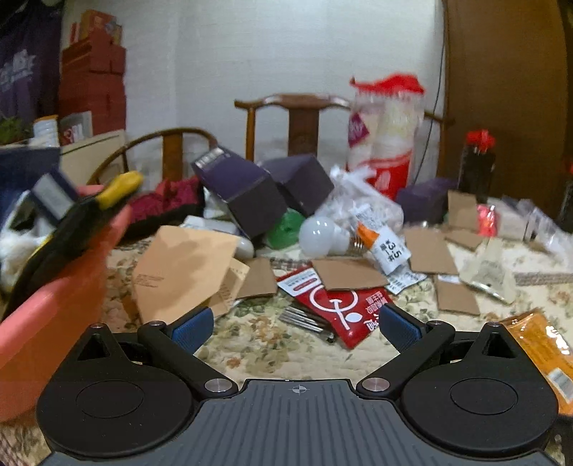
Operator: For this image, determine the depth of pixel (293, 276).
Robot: Approximately 0.270 metres
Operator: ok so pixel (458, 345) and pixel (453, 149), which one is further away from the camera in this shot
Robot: Pixel (453, 149)
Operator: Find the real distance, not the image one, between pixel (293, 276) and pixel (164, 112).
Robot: Approximately 1.391 metres
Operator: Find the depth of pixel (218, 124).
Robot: Approximately 1.223 metres
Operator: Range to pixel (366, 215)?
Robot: Approximately 0.290 metres
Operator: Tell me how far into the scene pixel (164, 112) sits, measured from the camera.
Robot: Approximately 1.202 metres
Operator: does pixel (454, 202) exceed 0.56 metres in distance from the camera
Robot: Nope
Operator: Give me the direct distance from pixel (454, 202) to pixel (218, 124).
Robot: Approximately 1.189 metres
